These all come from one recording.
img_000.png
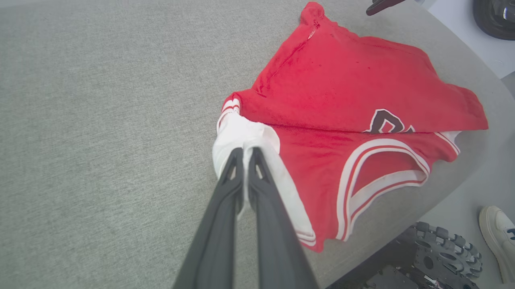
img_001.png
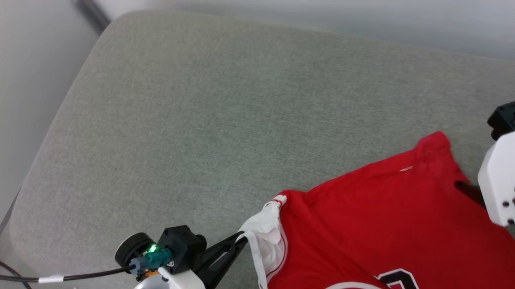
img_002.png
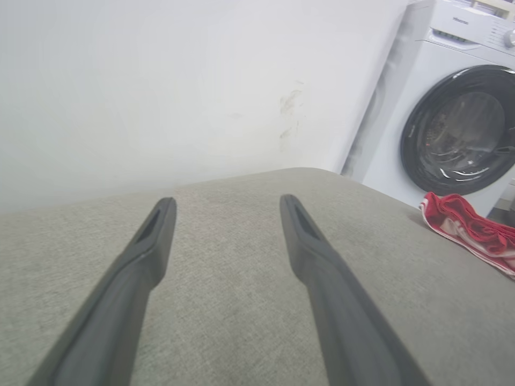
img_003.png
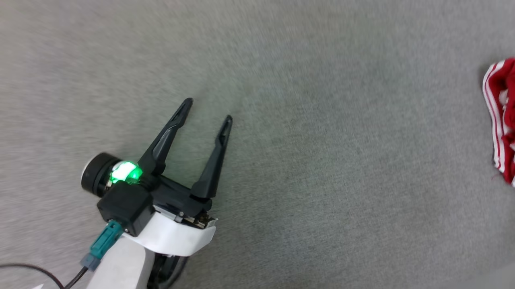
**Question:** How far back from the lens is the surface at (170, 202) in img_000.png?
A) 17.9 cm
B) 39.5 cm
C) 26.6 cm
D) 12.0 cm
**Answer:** A

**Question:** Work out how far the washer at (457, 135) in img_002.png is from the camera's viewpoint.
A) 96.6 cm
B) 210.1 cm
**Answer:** A

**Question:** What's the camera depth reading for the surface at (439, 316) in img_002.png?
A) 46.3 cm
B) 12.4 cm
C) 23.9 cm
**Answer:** C

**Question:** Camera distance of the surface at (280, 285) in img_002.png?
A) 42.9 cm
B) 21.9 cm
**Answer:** B

